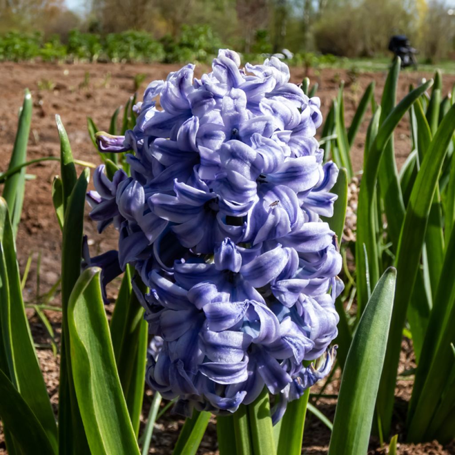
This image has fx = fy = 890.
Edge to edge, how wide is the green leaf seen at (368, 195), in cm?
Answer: 2.3 cm.
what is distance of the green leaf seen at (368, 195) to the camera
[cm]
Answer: 54.0 cm.
